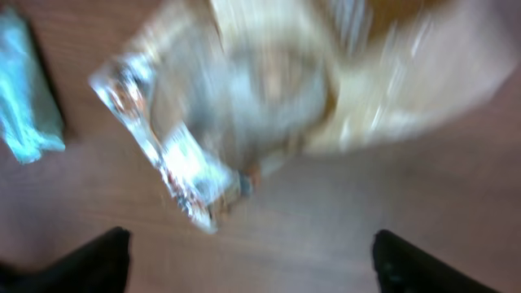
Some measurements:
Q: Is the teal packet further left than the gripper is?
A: yes
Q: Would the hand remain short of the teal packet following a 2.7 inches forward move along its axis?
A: yes
